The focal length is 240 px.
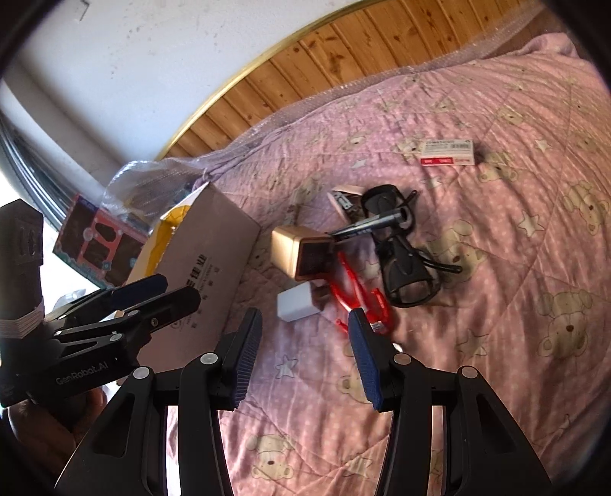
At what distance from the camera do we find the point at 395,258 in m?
0.189

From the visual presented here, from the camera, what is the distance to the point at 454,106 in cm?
26.9

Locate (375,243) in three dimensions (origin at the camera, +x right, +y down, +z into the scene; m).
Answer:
(0.074, -0.010, 0.232)

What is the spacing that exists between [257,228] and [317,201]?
11.2 centimetres

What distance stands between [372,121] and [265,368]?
43.6cm

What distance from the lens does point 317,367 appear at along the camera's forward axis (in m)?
0.196

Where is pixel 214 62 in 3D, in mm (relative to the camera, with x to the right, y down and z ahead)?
(-242, -524, 451)

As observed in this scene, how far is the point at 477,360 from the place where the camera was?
11.9 cm

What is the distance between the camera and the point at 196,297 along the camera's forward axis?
0.422ft

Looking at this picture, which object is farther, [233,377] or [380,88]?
[380,88]

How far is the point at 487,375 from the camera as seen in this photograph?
108 millimetres

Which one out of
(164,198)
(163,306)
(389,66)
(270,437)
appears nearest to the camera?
(163,306)

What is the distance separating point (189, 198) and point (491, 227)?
41.9 cm

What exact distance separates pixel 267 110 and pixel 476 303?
664 millimetres

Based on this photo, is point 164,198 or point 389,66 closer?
point 389,66

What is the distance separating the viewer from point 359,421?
0.145 metres

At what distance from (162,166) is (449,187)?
85.0 centimetres

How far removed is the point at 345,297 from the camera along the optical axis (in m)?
0.217

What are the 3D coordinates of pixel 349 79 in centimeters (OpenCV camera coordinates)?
(11.8, -43.7, 46.6)

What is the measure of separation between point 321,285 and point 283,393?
0.382 ft

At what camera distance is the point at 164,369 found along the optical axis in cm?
22.3

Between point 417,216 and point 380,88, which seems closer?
point 417,216

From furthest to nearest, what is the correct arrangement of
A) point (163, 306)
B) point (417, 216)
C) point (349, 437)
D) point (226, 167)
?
point (226, 167) → point (417, 216) → point (349, 437) → point (163, 306)
